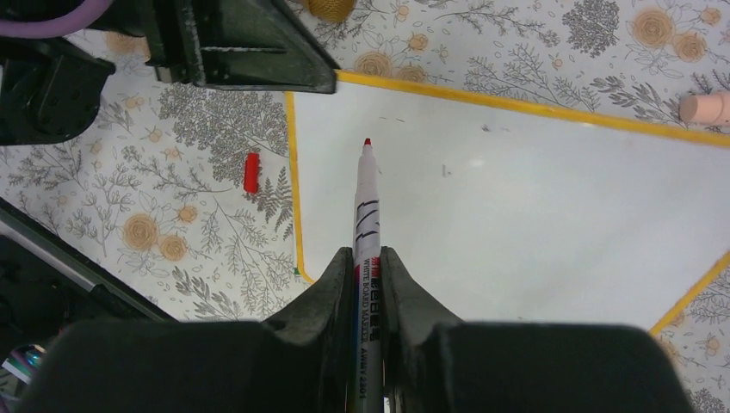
Tell me if the point at (x=600, y=300) is farther away than the point at (x=246, y=143). True or false?
Answer: False.
The point at (x=442, y=18) is how far from the point at (x=600, y=300)?
Answer: Roughly 30.8 centimetres.
Camera-to-point at (x=181, y=125) range?
Answer: Roughly 40.1 centimetres.
Find out if the point at (x=324, y=79) is farther than 40 centimetres from the camera
True or false?
Answer: False.
